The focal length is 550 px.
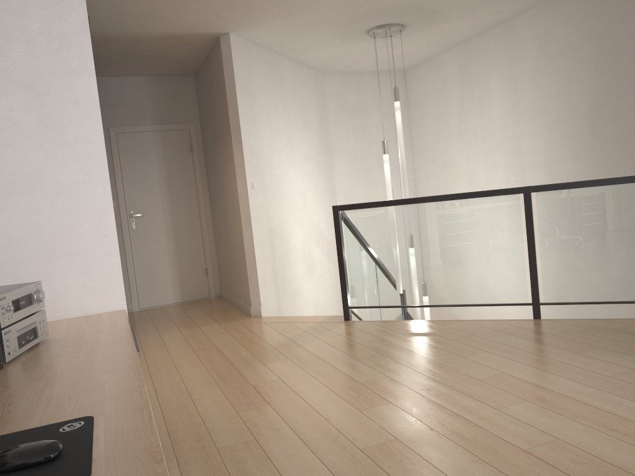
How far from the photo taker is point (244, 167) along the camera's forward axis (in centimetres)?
522

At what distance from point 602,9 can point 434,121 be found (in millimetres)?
2663

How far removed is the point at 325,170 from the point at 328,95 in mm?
1027

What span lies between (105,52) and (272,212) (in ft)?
7.33

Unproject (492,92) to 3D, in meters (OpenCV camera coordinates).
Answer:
(1.92, -1.60, 6.03)

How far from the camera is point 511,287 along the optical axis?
13.8 feet

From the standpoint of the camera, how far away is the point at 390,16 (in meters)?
5.16

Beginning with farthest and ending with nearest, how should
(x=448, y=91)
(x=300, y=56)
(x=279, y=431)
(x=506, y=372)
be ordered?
(x=448, y=91) > (x=300, y=56) > (x=506, y=372) > (x=279, y=431)

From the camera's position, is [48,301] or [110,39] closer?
[48,301]

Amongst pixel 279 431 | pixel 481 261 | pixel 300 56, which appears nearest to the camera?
pixel 279 431

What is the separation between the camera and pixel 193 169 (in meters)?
6.61

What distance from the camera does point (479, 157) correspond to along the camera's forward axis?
6.37 metres

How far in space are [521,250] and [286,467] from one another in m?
2.67

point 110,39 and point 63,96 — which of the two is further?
point 110,39

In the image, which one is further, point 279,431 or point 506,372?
point 506,372

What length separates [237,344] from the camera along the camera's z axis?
434cm

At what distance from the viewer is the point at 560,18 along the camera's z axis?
507 cm

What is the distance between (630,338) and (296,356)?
2156 mm

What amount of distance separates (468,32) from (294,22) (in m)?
2.12

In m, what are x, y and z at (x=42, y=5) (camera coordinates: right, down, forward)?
(-0.95, -0.81, 1.90)

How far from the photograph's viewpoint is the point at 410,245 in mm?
4486

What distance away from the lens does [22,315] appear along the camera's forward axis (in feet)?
4.88

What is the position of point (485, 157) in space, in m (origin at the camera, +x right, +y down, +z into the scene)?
(1.92, -0.92, 6.27)
